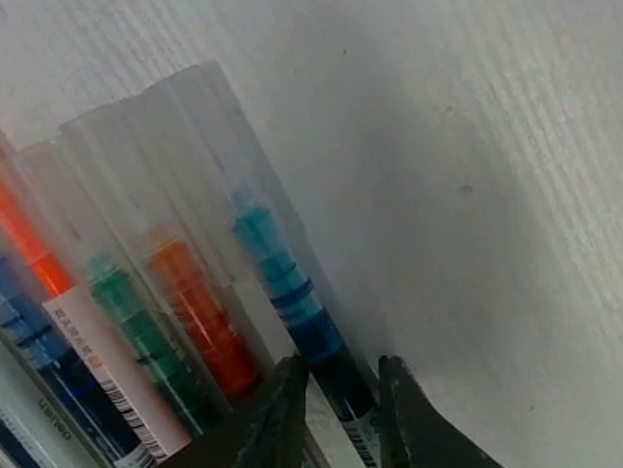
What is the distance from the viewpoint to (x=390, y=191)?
0.441ft

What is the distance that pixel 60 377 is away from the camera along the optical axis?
0.488 feet

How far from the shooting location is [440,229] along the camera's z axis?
5.35 inches

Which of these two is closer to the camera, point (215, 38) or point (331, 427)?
point (215, 38)

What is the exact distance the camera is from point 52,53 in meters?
0.13

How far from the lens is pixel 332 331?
0.465 feet

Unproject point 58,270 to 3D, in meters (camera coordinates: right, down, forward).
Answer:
(-0.053, 0.008, 0.143)

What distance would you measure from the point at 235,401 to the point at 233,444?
52 millimetres

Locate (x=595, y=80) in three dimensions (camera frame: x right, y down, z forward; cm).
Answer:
(5.6, -3.0, 12.3)

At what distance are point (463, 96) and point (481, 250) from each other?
0.03m

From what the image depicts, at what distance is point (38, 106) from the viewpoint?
137 mm

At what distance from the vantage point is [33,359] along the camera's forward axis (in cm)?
14.9

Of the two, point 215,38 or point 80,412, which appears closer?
point 215,38

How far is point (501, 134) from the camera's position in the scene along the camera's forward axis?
0.13 m

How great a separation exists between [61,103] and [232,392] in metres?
0.07

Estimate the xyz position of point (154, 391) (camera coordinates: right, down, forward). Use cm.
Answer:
(-3.5, 3.5, 14.8)

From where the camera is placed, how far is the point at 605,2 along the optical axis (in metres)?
0.12

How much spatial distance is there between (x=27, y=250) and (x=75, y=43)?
4.4 centimetres

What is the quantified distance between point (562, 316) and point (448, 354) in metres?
0.03
